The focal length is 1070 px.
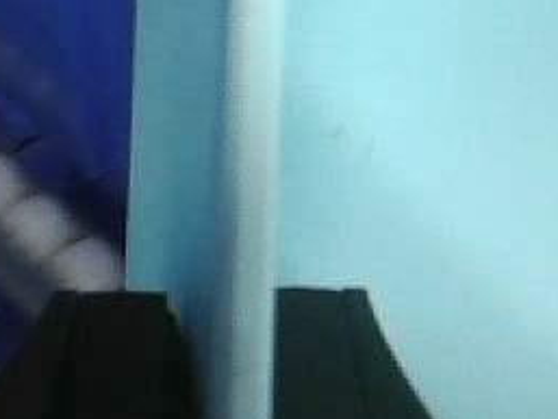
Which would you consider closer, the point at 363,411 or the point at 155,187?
the point at 363,411

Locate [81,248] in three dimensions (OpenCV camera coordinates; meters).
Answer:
(-0.087, 0.017, 0.472)

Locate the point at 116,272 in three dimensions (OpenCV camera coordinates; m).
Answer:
(-0.070, 0.027, 0.465)

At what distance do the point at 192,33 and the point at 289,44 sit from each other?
6.4 cm

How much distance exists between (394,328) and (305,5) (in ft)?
0.19

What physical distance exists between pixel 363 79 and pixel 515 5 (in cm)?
3.4

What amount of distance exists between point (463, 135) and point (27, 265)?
319 millimetres

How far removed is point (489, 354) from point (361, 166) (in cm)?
3.7

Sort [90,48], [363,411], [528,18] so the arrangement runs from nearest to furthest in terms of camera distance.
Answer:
[363,411] < [528,18] < [90,48]

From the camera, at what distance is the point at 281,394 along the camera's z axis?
89 mm

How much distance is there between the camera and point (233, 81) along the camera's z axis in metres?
0.11

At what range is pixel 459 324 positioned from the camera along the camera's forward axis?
188 mm

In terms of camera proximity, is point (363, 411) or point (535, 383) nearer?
point (363, 411)

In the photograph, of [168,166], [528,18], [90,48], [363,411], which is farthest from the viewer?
[90,48]

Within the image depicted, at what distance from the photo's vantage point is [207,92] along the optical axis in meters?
0.12

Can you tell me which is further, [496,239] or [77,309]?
[496,239]

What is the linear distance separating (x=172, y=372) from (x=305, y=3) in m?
0.11

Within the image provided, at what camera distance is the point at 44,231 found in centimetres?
47.9

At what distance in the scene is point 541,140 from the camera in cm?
20.0

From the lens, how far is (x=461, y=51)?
20.1 cm

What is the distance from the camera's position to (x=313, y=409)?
88 mm

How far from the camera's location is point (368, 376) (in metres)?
0.09

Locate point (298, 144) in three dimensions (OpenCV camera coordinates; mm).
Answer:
(3, -11, 191)
